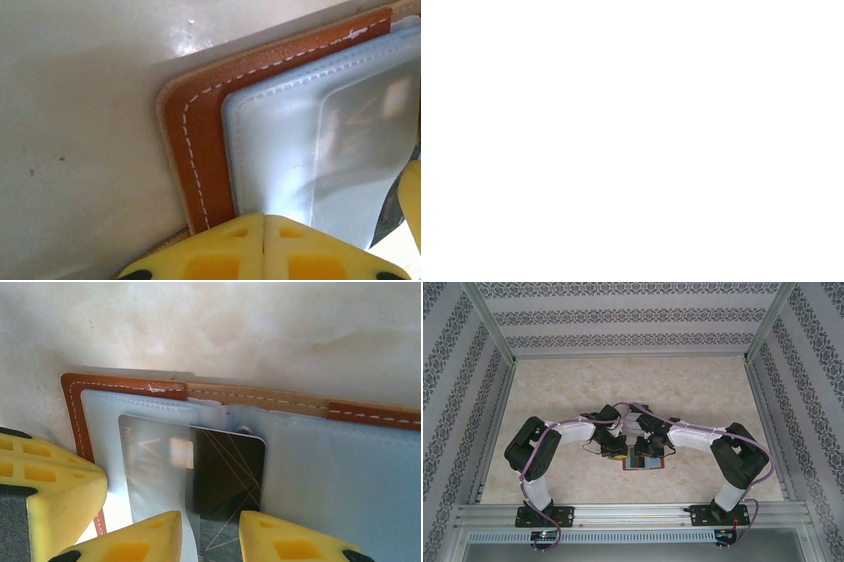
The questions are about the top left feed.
Sideways adjustment for the bluish-grey sleeve seen at (x=277, y=143)? I need it in mm. Answer in JSON. Use signs: + is right. Answer: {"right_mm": 3}
Tell me how far into the scene the bluish-grey sleeve seen at (x=277, y=143) sits, measured from the camera. I need it in mm. Answer in JSON. Answer: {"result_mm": 77}
